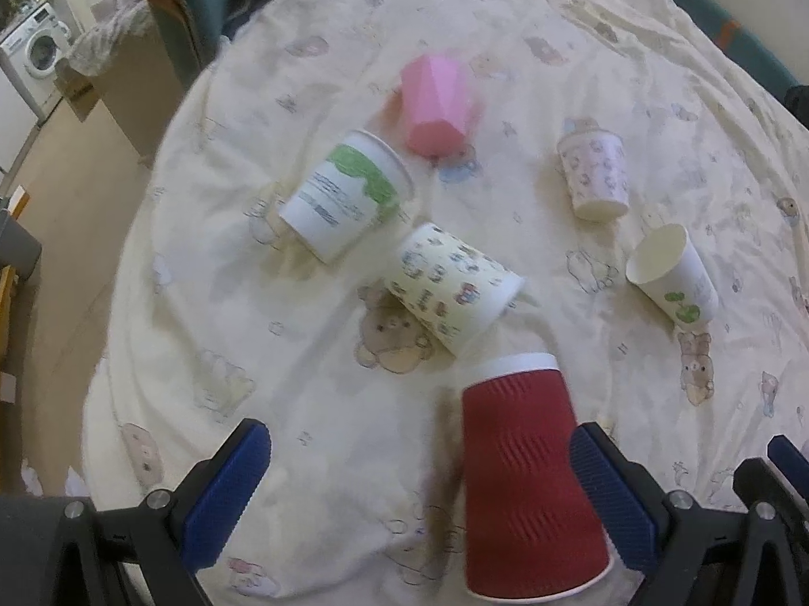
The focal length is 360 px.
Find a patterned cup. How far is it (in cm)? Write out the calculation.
Location: (451, 287)
Endpoints: (402, 243), (493, 322)
Size in pixels = sqrt((493 - 402)^2 + (322 - 243)^2) = 121 px
True size ≈ 7.2 cm
Distance = focal length * true size / size in pixels = 360 * 7.2 / 121 = 21.4 cm
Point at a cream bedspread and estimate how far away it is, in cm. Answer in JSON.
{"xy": [244, 322], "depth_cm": 23.3}
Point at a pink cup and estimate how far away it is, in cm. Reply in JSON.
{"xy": [437, 103], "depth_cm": 26.5}
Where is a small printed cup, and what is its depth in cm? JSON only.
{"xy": [595, 175], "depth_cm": 26.0}
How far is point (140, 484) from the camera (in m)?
0.156
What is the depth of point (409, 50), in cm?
35.0
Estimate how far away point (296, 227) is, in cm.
21.7
